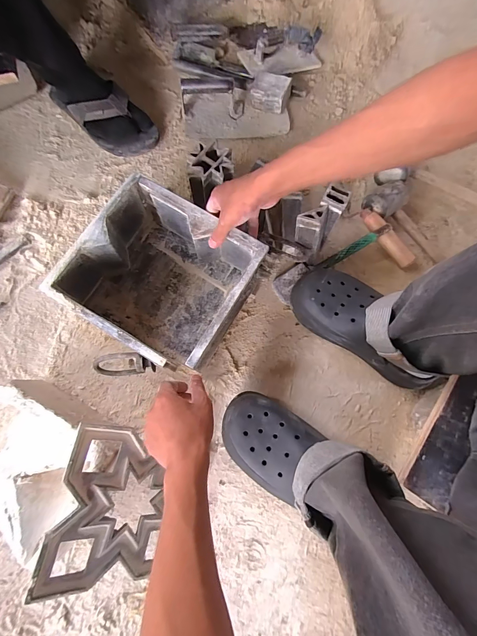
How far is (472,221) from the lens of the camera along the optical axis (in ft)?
2.156

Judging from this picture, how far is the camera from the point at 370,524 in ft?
0.667

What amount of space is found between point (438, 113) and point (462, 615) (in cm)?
35.8

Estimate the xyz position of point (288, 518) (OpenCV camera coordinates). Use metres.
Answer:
(0.079, 0.318, 0.484)

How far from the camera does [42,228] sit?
0.596m

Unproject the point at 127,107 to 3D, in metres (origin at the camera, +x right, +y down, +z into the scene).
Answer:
(-0.219, -0.415, 0.602)

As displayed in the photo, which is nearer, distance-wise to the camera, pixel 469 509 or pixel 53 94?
pixel 469 509

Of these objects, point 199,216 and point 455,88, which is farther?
point 199,216

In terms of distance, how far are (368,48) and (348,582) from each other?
100.4 cm

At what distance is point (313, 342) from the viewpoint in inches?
21.83

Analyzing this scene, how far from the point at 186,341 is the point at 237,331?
0.096 metres

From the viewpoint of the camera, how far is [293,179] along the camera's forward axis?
1.212 feet

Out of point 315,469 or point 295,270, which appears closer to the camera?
point 315,469

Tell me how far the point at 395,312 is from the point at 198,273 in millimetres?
339

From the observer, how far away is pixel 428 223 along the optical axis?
65.1 centimetres

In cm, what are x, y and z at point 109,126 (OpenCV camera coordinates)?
(-25.7, -38.2, 60.8)

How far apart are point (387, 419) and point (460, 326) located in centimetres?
27.0

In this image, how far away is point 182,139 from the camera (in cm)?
64.8

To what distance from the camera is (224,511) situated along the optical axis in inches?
19.16

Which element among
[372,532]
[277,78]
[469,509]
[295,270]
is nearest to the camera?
[372,532]

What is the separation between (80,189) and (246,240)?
394mm

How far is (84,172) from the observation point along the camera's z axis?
2.066 feet

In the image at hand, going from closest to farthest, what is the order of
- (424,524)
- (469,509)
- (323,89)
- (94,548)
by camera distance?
(424,524)
(469,509)
(94,548)
(323,89)
